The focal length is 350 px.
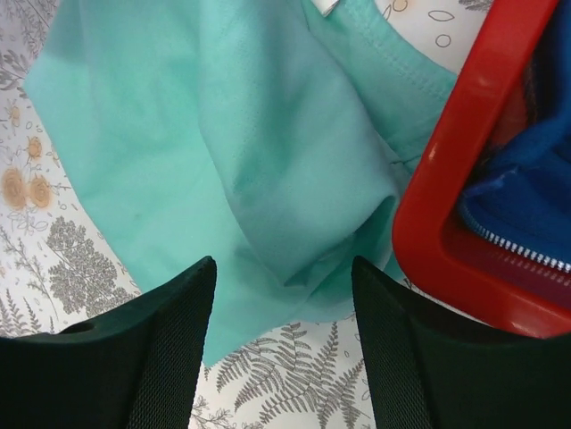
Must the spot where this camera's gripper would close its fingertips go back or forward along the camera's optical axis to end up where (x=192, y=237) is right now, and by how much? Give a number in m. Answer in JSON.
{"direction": "forward", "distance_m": 0.064}

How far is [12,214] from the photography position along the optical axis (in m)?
0.335

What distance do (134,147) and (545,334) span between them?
0.223 metres

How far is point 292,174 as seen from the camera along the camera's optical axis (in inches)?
6.01

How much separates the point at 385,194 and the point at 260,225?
0.177 feet

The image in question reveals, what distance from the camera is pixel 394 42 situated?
0.170 meters

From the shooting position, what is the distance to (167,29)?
19.0cm

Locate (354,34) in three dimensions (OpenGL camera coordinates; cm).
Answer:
(3.5, 9.4, -17.8)

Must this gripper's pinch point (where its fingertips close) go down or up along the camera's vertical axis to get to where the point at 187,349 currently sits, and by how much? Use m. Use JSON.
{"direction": "down", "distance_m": 0.021}

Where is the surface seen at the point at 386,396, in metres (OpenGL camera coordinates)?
(0.028, -0.049, -0.096)

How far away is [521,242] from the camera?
12.6 centimetres

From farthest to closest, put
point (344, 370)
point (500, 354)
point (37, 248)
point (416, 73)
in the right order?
point (37, 248), point (344, 370), point (416, 73), point (500, 354)

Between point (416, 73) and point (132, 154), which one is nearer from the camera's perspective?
point (416, 73)

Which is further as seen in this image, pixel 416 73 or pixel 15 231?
pixel 15 231

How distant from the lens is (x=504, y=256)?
12.2 cm

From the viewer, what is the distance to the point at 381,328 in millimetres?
101

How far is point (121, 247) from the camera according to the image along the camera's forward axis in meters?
0.241

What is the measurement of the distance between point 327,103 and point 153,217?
136mm

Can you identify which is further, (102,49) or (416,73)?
(102,49)

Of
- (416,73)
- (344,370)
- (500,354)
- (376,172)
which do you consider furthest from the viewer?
(344,370)

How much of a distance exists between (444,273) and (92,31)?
238 millimetres

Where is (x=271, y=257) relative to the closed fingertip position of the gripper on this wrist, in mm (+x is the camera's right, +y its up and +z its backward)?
(-5, 2, -8)

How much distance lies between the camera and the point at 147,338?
0.251 ft

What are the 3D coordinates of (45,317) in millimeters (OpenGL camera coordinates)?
(-235, -97, -338)

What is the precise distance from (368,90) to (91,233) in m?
0.244

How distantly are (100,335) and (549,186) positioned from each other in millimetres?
148

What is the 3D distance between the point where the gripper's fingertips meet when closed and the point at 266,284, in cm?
4.4
